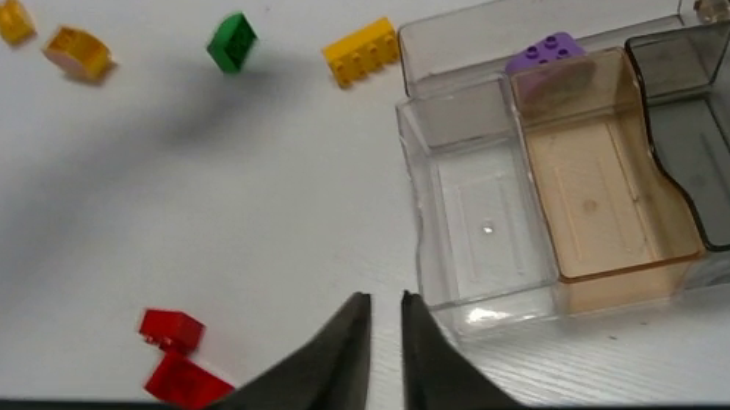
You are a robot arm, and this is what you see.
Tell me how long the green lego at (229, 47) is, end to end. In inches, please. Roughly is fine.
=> 2
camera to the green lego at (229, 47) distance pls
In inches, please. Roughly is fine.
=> 21
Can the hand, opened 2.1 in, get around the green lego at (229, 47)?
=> Yes
